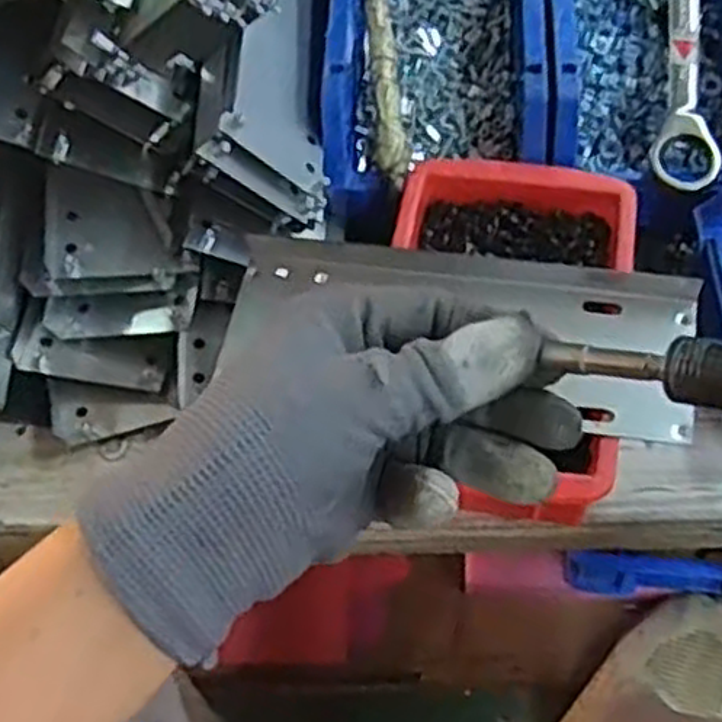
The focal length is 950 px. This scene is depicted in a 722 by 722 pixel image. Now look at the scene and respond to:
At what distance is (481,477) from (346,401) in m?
0.054

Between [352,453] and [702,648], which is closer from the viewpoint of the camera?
[352,453]

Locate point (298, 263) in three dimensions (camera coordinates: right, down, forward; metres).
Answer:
(-0.026, -0.041, 0.394)

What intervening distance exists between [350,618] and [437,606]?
68 millimetres

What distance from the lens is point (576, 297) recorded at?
374 millimetres

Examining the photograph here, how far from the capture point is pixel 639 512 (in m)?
0.386

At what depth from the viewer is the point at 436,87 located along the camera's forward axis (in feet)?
1.523

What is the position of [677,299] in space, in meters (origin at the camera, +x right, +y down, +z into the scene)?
(0.124, -0.024, 0.366)

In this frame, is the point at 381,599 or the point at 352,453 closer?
the point at 352,453

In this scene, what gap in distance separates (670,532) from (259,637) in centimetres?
41.6

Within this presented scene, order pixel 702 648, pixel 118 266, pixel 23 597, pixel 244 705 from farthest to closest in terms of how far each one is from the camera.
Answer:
1. pixel 244 705
2. pixel 702 648
3. pixel 118 266
4. pixel 23 597

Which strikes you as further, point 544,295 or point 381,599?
point 381,599

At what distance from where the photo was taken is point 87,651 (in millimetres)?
270

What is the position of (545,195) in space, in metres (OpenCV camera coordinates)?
(0.081, -0.072, 0.410)

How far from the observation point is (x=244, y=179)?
384mm

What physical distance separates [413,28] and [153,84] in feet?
0.516

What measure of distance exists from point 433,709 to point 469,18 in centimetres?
80.5

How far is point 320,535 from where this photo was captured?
0.938 ft

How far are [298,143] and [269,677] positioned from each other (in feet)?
1.552

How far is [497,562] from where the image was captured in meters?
0.741

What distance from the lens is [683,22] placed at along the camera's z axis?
1.408 ft

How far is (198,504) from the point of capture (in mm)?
261

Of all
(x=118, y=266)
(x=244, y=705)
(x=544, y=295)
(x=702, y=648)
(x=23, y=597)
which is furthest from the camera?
(x=244, y=705)
